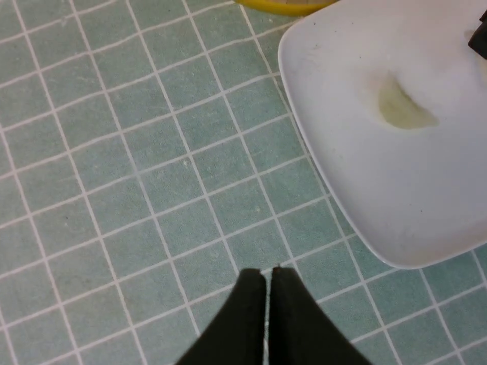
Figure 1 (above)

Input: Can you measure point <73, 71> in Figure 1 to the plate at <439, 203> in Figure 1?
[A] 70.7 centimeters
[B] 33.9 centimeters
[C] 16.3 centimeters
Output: [B] 33.9 centimeters
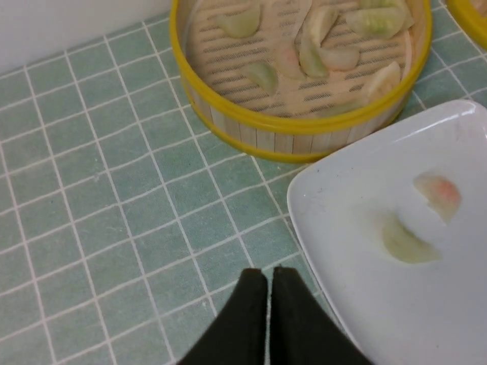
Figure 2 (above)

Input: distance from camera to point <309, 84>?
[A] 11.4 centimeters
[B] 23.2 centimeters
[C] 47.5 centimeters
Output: [C] 47.5 centimeters
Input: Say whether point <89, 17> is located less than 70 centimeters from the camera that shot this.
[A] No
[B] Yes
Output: [B] Yes
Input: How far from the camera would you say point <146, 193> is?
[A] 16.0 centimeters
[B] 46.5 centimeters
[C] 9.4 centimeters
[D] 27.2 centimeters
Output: [B] 46.5 centimeters
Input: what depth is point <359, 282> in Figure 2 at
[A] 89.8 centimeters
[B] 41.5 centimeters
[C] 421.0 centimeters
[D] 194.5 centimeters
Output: [B] 41.5 centimeters
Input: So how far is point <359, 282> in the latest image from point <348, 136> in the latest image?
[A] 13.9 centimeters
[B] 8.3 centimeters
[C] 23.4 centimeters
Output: [A] 13.9 centimeters
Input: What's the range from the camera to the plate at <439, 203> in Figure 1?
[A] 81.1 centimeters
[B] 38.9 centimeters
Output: [B] 38.9 centimeters
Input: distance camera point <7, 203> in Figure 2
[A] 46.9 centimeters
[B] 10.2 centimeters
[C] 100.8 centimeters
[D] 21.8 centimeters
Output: [A] 46.9 centimeters
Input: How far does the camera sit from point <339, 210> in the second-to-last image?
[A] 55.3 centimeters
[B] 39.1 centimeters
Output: [B] 39.1 centimeters
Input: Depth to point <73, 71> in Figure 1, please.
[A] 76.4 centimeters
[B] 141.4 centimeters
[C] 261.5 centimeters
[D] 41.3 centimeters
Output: [D] 41.3 centimeters
